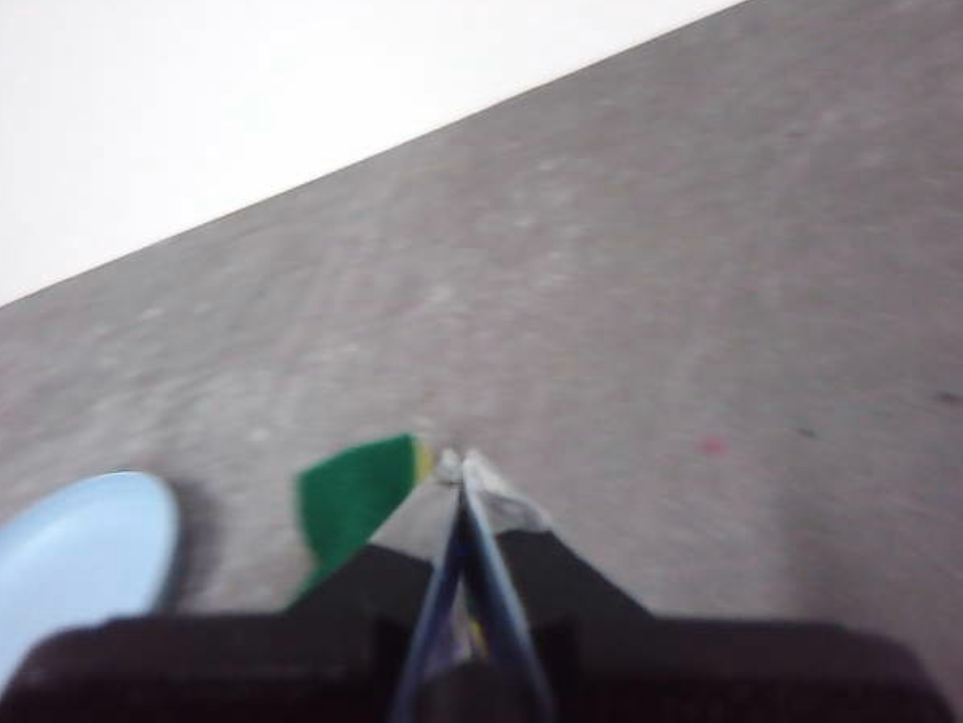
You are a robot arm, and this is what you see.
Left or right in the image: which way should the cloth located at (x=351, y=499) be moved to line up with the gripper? right
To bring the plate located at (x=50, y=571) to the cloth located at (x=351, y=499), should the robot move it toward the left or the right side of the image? right
